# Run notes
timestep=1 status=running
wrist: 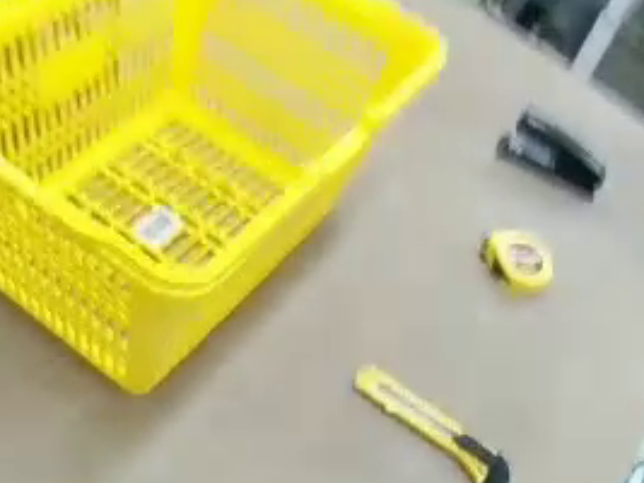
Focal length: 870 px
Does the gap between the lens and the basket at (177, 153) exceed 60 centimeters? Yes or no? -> Yes
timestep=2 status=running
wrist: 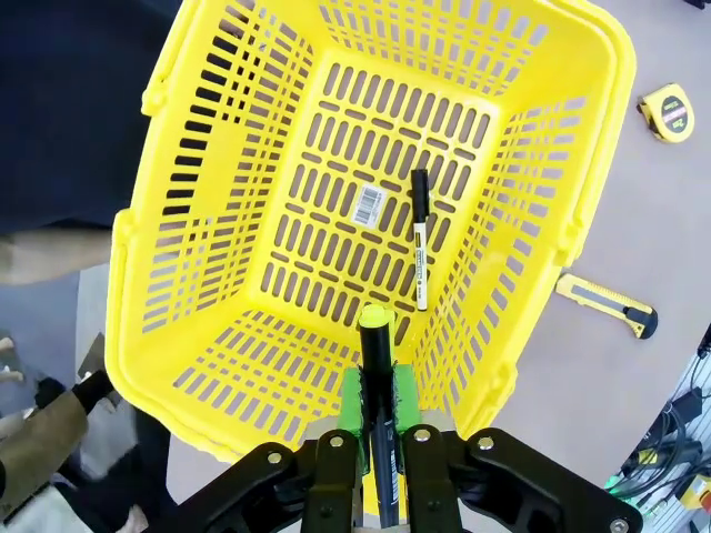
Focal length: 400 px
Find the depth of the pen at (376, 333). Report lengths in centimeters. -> 13.0 centimeters
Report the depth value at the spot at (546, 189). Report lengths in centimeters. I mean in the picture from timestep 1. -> 91.9 centimeters
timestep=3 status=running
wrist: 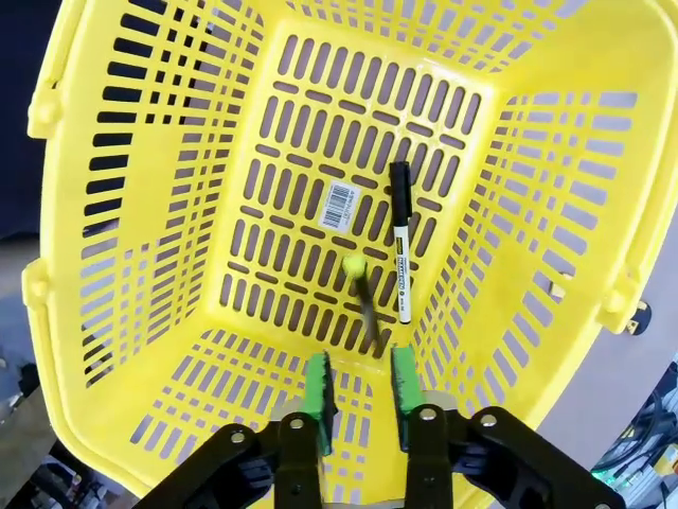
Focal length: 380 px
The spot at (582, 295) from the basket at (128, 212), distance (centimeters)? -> 23.4 centimeters
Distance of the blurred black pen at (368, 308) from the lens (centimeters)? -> 33.0 centimeters
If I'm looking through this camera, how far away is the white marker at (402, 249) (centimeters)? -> 30.1 centimeters
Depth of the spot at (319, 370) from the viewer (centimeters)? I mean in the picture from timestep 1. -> 68.0 centimeters
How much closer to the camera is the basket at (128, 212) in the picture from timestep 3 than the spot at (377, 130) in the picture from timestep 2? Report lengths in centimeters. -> 16.6 centimeters
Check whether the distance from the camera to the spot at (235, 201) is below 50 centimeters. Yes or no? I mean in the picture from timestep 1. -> No
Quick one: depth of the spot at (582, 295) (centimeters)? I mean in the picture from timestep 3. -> 13.6 centimeters
